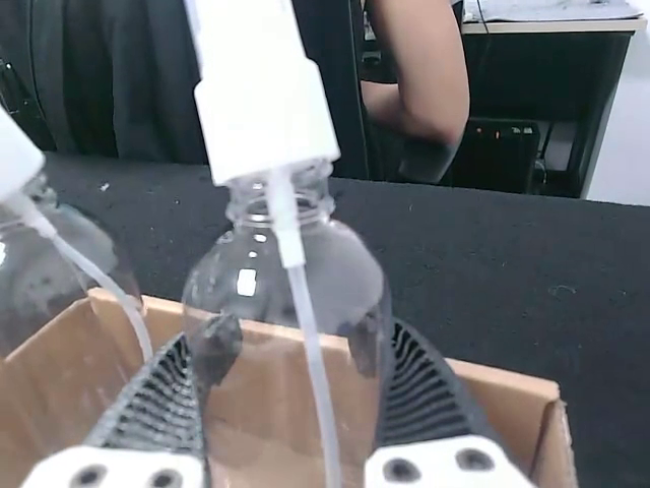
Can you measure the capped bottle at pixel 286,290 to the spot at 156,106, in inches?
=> 13.0 inches.
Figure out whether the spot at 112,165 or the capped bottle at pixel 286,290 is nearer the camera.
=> The capped bottle at pixel 286,290.
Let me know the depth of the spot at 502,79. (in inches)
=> 53.3 inches.
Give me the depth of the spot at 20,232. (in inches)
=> 3.7 inches.
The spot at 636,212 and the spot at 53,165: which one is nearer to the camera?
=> The spot at 636,212.
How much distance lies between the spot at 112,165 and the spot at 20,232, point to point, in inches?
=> 11.5 inches.
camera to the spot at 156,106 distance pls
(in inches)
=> 14.7 inches.
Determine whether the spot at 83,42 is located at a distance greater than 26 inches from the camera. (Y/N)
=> N.
